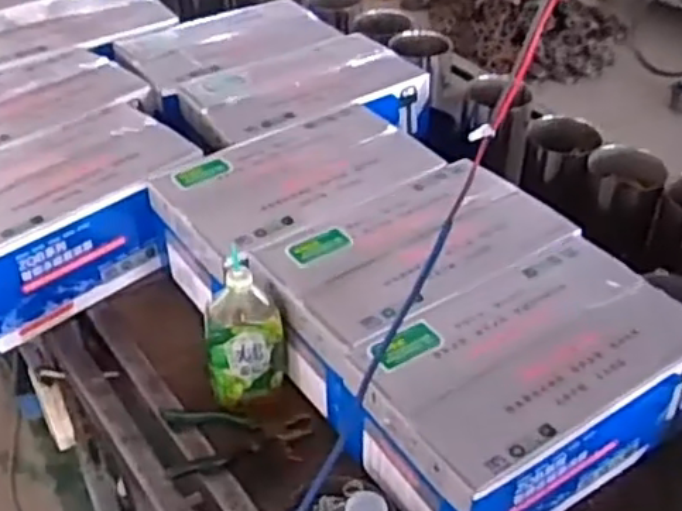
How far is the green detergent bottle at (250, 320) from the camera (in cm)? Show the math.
Opposite edges: (235, 250), (251, 403)
Physical size ≈ 20.3 cm
Apparent size = sqrt((251 - 235)^2 + (403 - 250)^2) = 154 px
Focal length ≈ 850 px
Depth = focal length * physical size / apparent size = 850 * 20.3 / 154 = 112.0 cm
